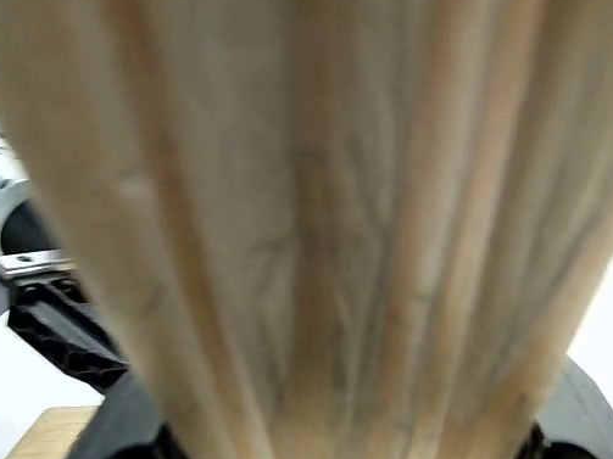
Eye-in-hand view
Input: For this image, determine the depth of the point at (313, 70). Measure in inches. Digits only.
Output: 1.7
Input: The point at (491, 83) and the point at (393, 26): distance in inches? Digits only.
Output: 0.5
Input: The point at (502, 314) from the point at (24, 82), distance in inches? Digits only.
Output: 2.6
Input: How far is the point at (131, 3) away from the point at (408, 247) in inches? Digits only.
Output: 1.7
Input: what depth is the point at (502, 314) at
Measure in inches. Digits only.
Output: 2.0
